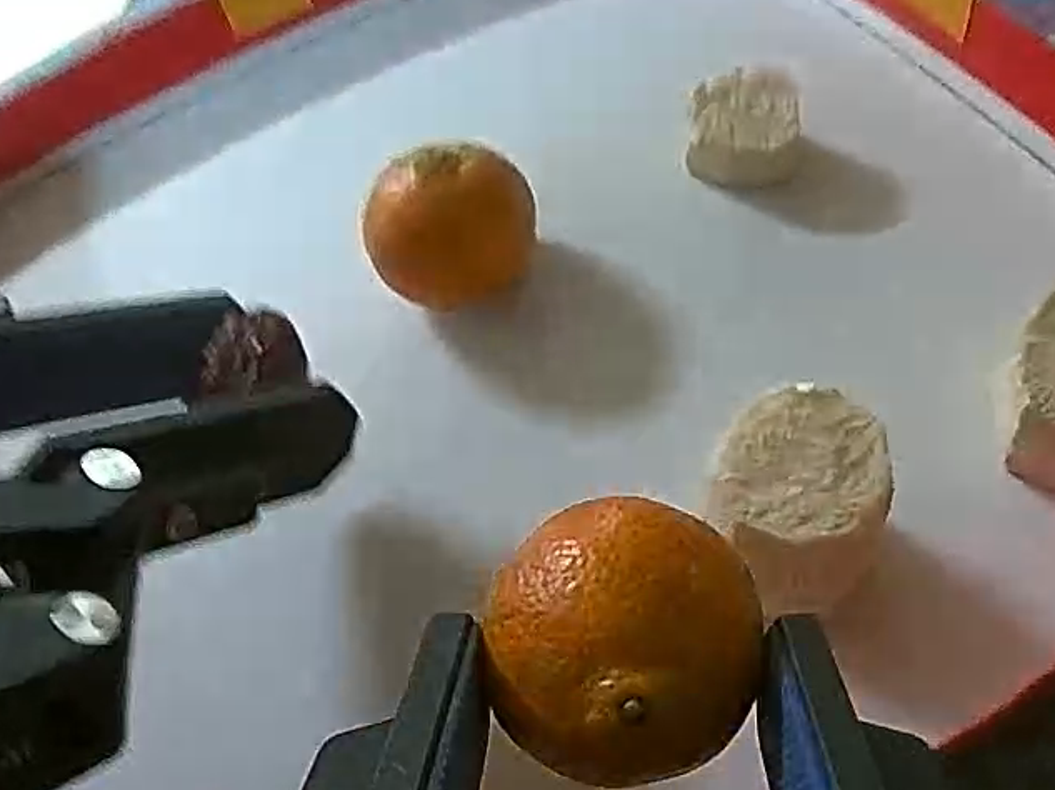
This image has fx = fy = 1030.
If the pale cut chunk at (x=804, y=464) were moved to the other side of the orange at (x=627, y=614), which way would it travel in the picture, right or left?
left

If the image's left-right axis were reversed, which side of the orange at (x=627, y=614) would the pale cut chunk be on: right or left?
left

